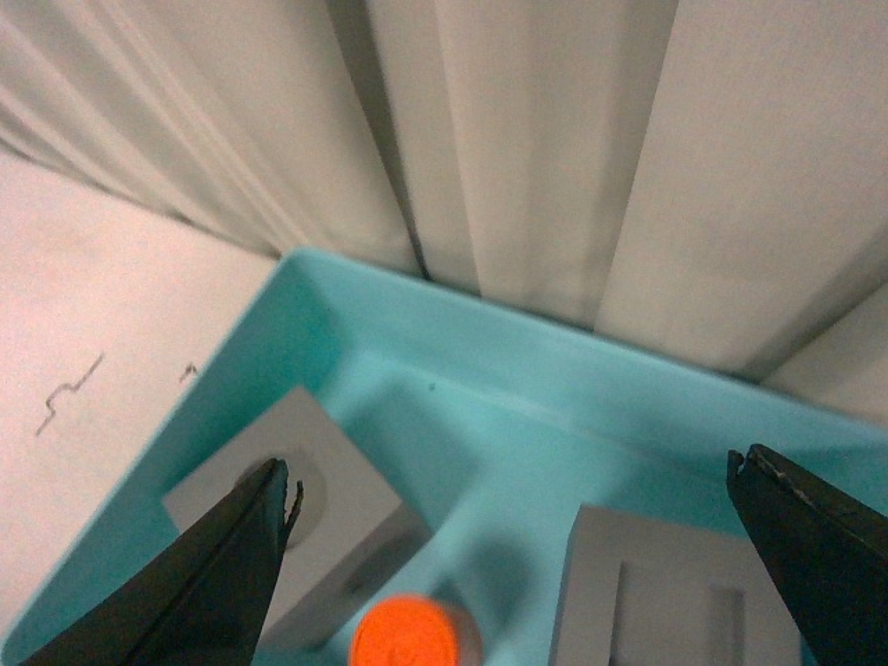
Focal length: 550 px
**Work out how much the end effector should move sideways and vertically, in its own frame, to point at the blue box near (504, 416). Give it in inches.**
right: 1.1 and down: 5.9

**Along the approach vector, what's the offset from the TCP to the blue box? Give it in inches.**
8.1

